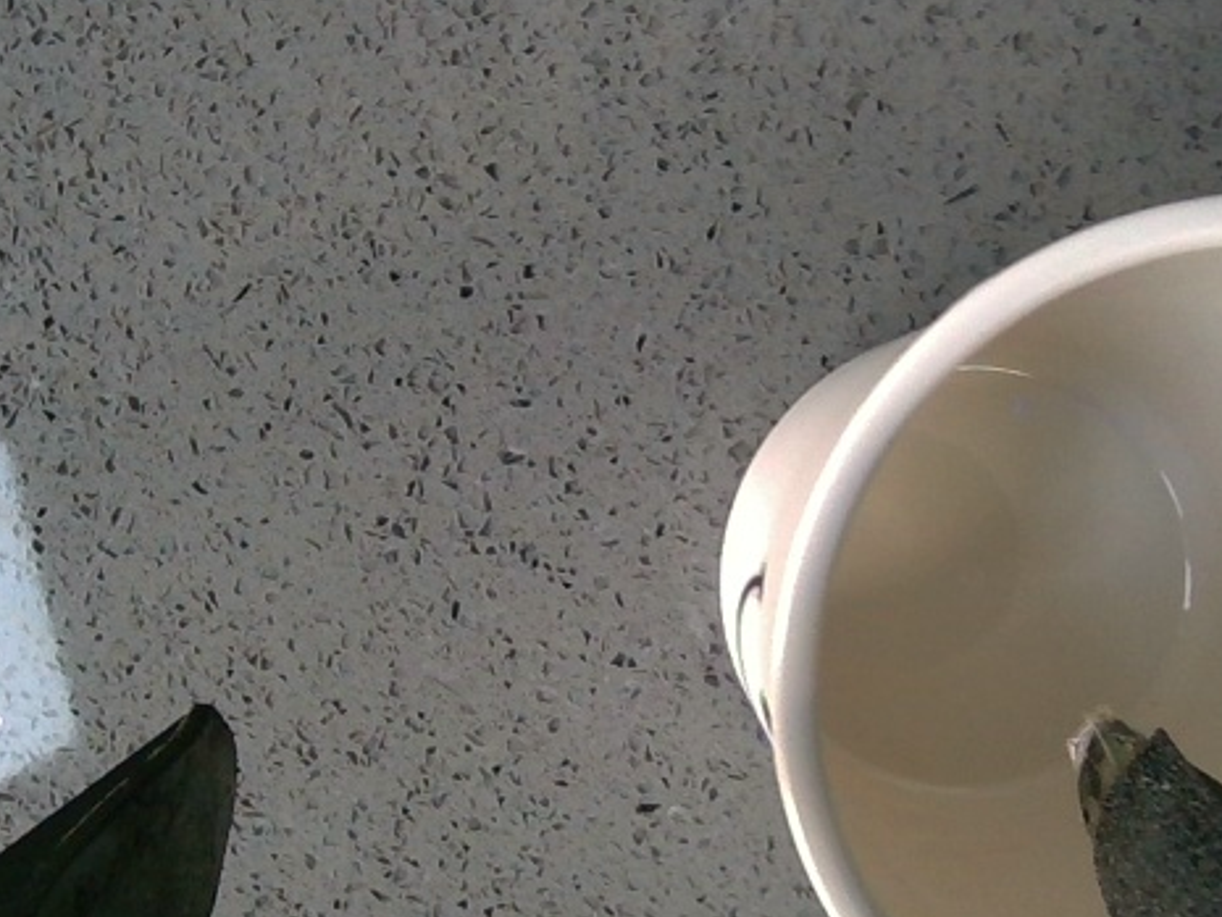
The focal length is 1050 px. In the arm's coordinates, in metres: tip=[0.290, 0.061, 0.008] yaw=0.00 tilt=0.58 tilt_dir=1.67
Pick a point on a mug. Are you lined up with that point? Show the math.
Mug: pixel (1110, 490)
Where the gripper would land: (626, 671)
Offset right in the image ≈ 0.081 m
Offset up in the image ≈ 0.033 m
Image right, in the arm's axes = (cos(yaw), sin(yaw)) = (cos(0.00), sin(0.00)) = (1.000, 0.000)
Image up, in the arm's axes = (-sin(yaw), cos(yaw)) = (0.000, 1.000)
Move = offset right * image right + offset up * image up = 0.081 * (1.000, 0.000) + 0.033 * (0.000, 1.000) = (0.081, 0.033) m
Goal = tip + move = (0.290, 0.061) + (0.081, 0.033) = (0.371, 0.094) m
Distance to move = sqrt(0.081^2 + 0.033^2) = 0.087 m
Lined up (within 0.02 m)? 0.087 >= 0.02, so no
